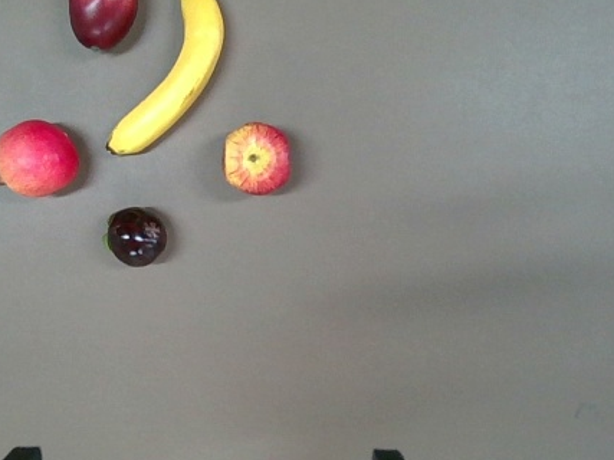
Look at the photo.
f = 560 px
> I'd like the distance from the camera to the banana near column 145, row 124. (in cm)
55 centimetres.
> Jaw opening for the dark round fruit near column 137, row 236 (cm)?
6 centimetres.
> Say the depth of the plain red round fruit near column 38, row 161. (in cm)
53 centimetres.
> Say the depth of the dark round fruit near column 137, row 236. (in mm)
555 millimetres.
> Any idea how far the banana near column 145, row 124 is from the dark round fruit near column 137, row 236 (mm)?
111 millimetres.
